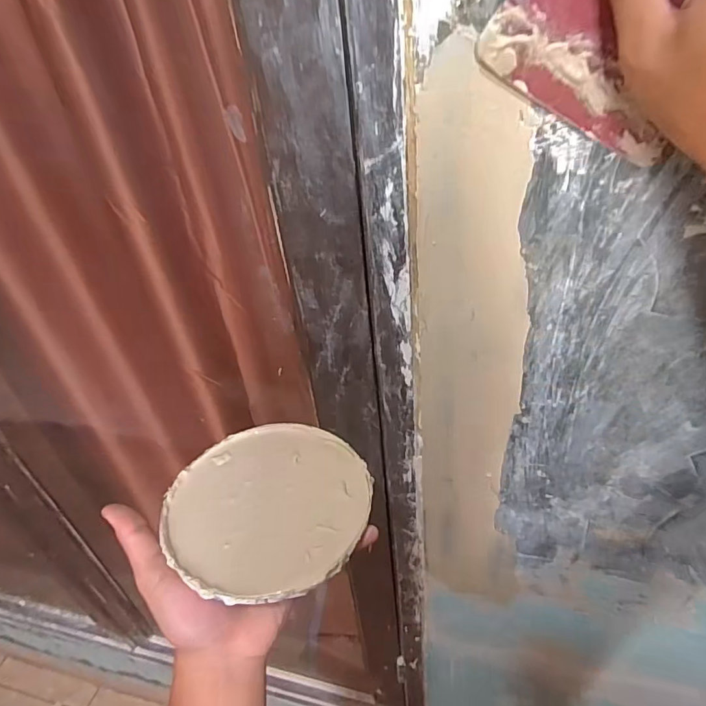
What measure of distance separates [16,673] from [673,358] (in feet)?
6.337

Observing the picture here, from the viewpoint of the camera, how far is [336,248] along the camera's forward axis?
39.8cm

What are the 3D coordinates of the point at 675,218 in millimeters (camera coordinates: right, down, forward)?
(206, -84, 302)

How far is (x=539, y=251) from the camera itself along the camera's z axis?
33.8 cm

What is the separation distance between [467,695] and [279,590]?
28.47 inches

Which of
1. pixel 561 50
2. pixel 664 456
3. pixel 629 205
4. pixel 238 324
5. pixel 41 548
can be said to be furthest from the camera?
pixel 41 548

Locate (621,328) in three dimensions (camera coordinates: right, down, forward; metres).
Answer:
(0.202, -0.017, 0.348)

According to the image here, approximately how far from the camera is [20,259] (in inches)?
31.93

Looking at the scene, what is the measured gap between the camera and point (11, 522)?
2.998 feet

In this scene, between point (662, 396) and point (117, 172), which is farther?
point (117, 172)

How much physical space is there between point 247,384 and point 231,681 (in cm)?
62.5

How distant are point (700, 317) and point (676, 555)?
0.277m

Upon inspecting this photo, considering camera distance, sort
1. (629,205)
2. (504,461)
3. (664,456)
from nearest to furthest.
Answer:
1. (629,205)
2. (664,456)
3. (504,461)

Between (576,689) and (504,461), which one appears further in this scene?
(576,689)

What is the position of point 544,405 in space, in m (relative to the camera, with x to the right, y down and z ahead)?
(0.170, 0.048, 0.404)

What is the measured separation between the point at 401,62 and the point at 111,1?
45.4 cm

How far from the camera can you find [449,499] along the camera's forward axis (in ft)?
1.660

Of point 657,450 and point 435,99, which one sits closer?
point 435,99

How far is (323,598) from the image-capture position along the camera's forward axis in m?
1.514

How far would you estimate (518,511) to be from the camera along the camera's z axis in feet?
1.590

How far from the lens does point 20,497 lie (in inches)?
33.09

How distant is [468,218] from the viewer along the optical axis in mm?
341

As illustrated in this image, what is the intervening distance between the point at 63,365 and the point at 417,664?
834 millimetres
